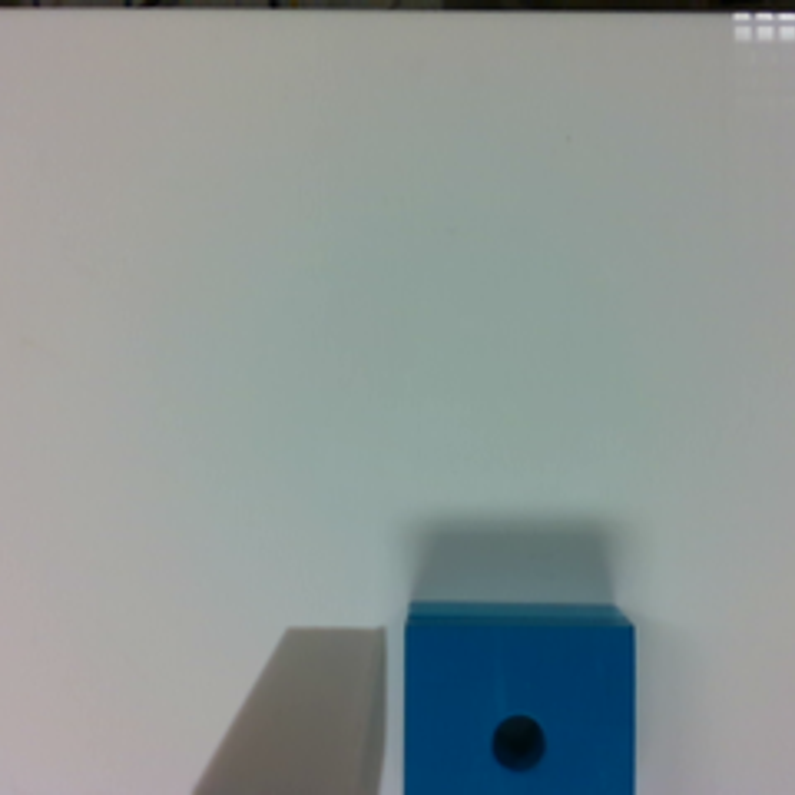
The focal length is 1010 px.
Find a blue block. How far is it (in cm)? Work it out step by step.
Position in the image: (521, 690)
Edges: (405, 698), (634, 698)
Span in the image = 634 - 405 = 229 px
Real span ≈ 6.7 cm
Distance from the camera = focal length * real span / span in the image = 1010 * 6.7 / 229 = 29.6 cm
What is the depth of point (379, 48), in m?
0.326
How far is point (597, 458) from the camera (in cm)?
32.9
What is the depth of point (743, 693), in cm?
33.0
